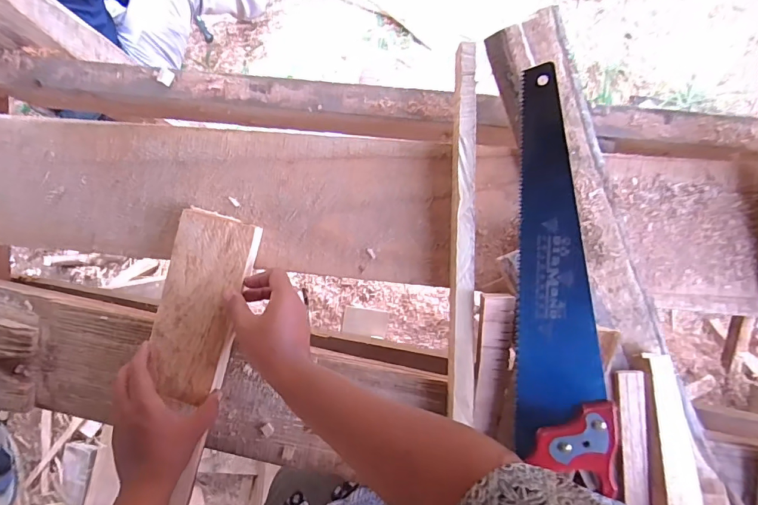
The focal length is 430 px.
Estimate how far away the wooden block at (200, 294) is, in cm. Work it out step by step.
Opposite edges: (223, 215), (174, 400)
Real span ≈ 23.4 cm
Span in pixels = √((223 - 174)² + (400 - 215)²) = 191 px
Depth = focal length · real span / span in pixels = 430 · 23.4 / 191 = 52.7 cm
